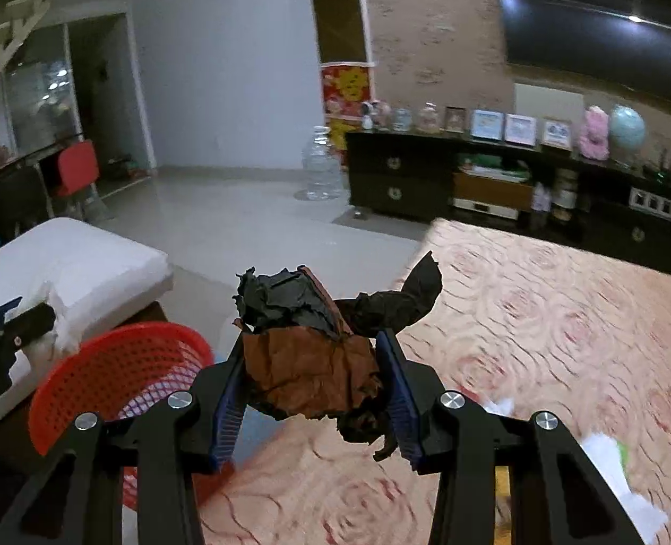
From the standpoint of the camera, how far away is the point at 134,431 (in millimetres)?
63

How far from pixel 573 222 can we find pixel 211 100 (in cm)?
269.0

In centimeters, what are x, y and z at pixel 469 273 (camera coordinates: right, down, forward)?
(20.3, 0.3, 46.9)

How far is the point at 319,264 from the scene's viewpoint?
1306mm

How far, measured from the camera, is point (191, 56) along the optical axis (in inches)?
85.89

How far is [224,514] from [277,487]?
0.051m

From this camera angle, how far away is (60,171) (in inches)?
60.63

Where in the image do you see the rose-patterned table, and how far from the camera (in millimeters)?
(531, 335), 346 millimeters

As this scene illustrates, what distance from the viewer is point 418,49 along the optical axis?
4.618 ft

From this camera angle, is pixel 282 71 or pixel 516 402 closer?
pixel 516 402

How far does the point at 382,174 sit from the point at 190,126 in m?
2.151

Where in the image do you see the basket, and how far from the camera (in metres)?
(118, 367), 0.318 metres

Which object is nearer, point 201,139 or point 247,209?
point 247,209

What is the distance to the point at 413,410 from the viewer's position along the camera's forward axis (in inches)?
3.00

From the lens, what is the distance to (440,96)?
1.491m

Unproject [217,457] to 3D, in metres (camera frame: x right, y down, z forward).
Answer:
(-0.026, 0.043, 0.063)

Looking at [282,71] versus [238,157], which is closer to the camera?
[282,71]

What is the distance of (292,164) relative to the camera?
2.256 m

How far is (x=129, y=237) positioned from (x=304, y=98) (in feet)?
4.744
